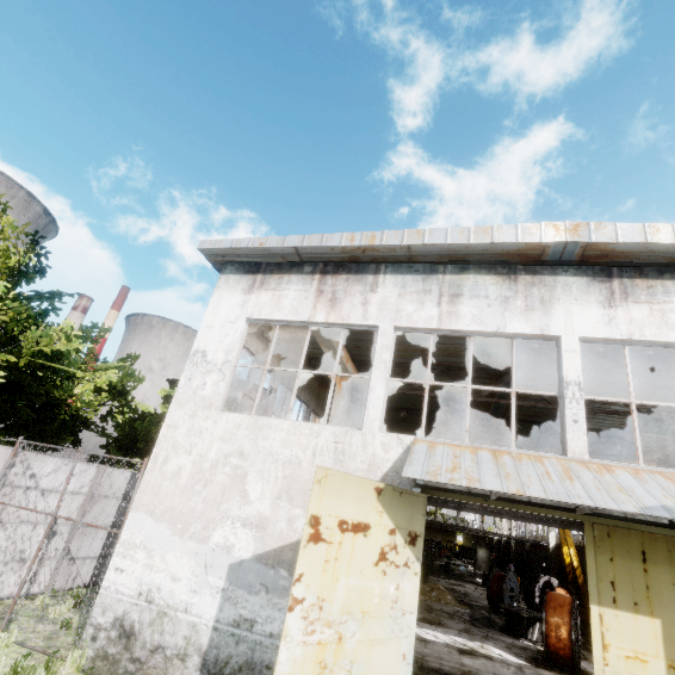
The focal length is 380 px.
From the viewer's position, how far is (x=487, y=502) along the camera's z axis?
23.4 feet

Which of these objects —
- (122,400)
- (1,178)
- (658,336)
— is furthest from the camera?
(1,178)

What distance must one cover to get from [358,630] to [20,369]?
1273 cm

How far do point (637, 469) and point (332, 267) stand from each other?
8.11 m

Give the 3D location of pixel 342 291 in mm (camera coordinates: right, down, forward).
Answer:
(168, -1219, 10185)

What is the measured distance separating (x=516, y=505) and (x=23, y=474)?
12015 mm

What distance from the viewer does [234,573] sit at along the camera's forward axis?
772 cm

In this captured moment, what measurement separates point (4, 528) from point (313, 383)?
37.8 feet

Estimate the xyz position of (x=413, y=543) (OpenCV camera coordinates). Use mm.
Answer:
(1405, 3780, 6899)

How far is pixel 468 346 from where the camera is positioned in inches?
554

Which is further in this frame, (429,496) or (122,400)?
(122,400)

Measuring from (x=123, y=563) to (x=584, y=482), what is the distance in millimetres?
9306

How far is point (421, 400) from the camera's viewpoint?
20.8 meters

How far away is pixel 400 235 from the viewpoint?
32.0 feet

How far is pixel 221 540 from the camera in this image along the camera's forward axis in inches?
318

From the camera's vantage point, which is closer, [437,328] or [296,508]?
[296,508]

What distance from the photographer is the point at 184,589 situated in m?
7.82

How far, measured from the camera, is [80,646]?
7835 mm

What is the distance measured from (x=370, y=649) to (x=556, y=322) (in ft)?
23.8

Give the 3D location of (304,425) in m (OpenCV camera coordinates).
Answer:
(-0.73, 2.01, 8.76)

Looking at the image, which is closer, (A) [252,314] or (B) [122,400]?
(A) [252,314]

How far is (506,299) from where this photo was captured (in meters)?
8.91

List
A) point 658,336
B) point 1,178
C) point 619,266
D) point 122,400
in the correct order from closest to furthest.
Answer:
point 658,336, point 619,266, point 122,400, point 1,178
